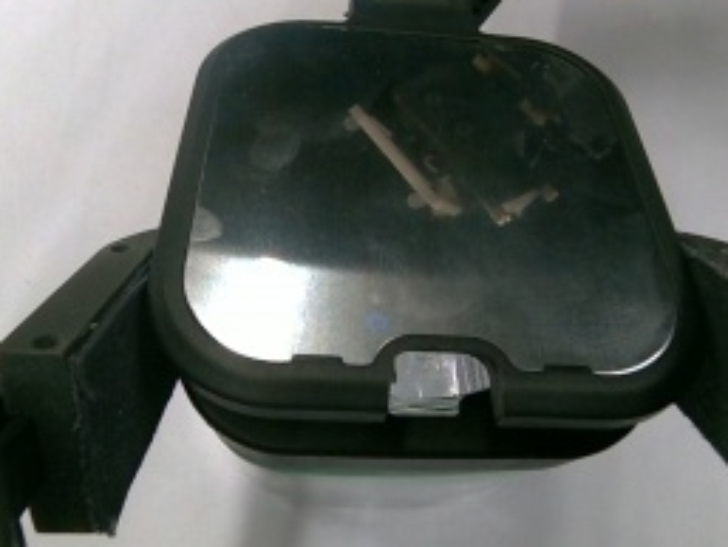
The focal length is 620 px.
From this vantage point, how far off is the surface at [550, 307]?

~3.2in

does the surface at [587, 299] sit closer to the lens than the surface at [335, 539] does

Yes

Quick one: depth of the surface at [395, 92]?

~3.7in

